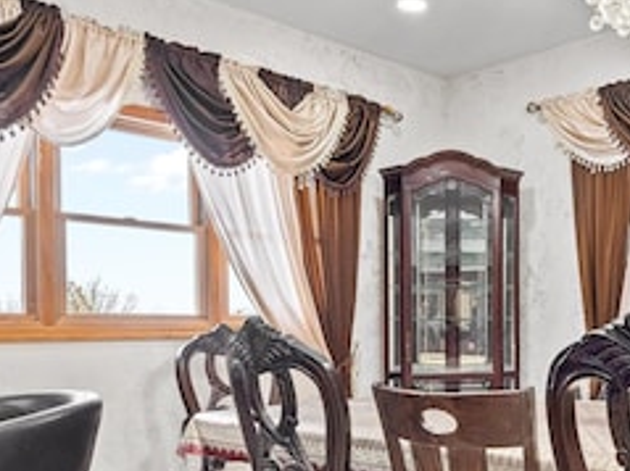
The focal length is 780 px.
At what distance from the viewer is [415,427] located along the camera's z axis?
1.57m

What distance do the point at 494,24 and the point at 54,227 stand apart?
2.27 m

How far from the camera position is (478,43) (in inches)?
172

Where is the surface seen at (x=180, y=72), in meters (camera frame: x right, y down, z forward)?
(-0.54, -0.70, 3.87)

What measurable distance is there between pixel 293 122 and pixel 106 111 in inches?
35.1

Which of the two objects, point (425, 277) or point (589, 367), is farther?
point (425, 277)

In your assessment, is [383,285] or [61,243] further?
[383,285]

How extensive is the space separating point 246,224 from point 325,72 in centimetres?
104

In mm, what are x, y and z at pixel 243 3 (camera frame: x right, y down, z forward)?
(-284, -1088, 4155)

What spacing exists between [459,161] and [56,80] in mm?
1866

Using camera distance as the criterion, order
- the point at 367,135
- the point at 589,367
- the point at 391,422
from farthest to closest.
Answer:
the point at 367,135
the point at 391,422
the point at 589,367

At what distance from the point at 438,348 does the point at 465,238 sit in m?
0.63

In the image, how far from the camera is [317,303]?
4.19 meters

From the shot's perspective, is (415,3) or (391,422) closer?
(391,422)

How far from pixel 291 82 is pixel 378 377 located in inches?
65.9

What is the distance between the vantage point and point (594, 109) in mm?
3969

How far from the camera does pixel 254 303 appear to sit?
13.3ft

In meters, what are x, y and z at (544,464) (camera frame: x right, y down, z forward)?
(0.47, 0.48, 1.54)

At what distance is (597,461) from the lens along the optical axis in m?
1.50

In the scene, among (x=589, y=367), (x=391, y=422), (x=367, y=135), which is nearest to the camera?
(x=589, y=367)

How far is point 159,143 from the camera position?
4.11 meters

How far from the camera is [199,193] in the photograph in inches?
162

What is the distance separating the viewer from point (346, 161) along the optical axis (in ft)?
14.3
